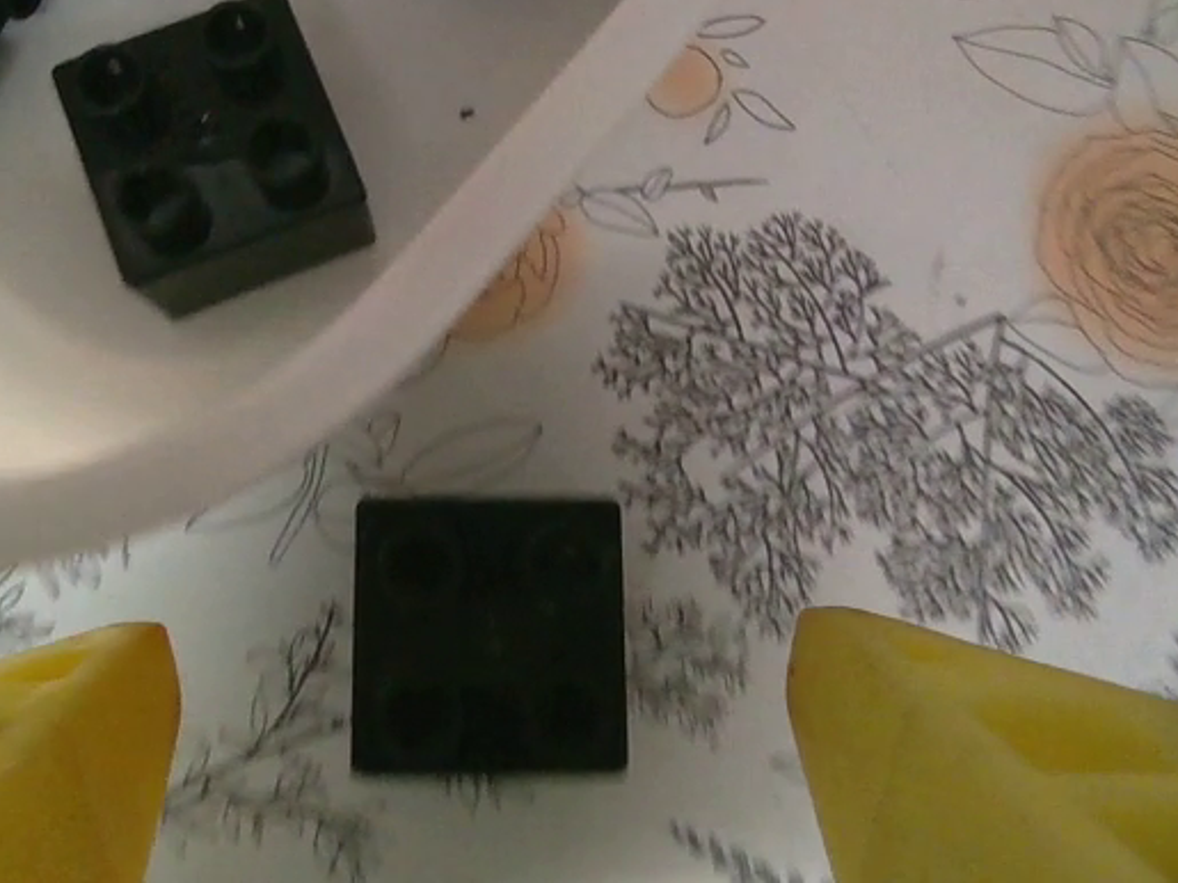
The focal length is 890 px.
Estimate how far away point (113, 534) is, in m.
0.059
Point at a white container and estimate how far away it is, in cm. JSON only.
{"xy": [497, 204], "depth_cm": 6.5}
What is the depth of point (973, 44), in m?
0.141
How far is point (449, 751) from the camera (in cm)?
10.0
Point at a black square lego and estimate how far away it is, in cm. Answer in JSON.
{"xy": [488, 637], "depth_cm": 10.2}
